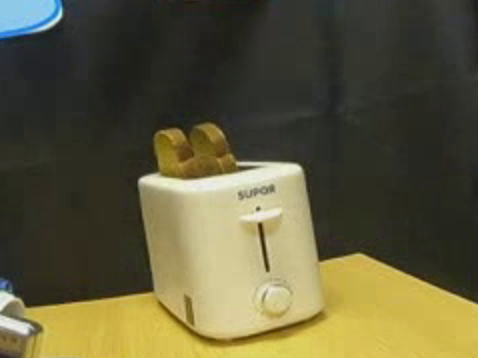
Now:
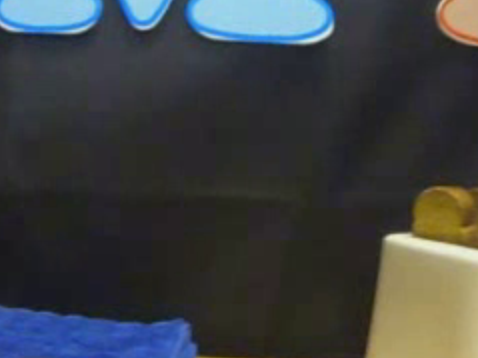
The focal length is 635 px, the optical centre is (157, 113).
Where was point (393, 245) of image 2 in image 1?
[143, 185]
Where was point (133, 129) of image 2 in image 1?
out of view
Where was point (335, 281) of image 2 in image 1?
[119, 224]
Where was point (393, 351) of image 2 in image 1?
[162, 276]
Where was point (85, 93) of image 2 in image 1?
out of view
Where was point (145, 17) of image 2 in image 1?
out of view
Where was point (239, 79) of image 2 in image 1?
out of view
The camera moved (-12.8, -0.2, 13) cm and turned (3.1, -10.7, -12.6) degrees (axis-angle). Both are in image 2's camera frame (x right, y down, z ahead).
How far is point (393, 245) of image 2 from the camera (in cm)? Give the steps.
Same point in image 1: (143, 185)
Lens distortion: too large to triangulate
Estimated depth ≈ 54.4 cm
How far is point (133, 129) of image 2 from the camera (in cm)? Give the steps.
Same point in image 1: out of view, so can't triangulate
Estimated depth ≈ 64.8 cm
